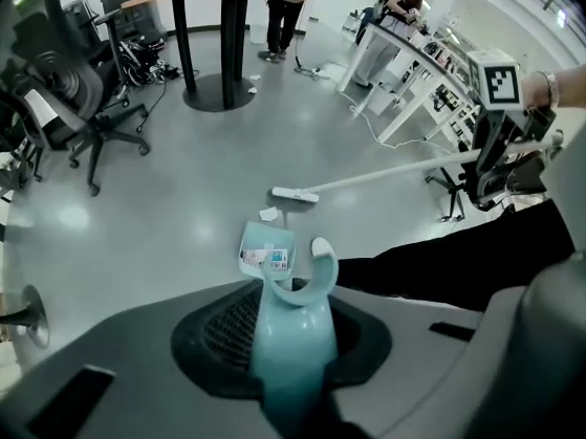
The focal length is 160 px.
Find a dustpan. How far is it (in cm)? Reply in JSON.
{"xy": [265, 250], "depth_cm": 71.4}
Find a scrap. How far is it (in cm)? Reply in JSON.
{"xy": [269, 215], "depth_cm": 79.3}
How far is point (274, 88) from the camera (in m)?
1.22
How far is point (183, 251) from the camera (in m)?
0.65
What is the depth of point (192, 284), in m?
0.61
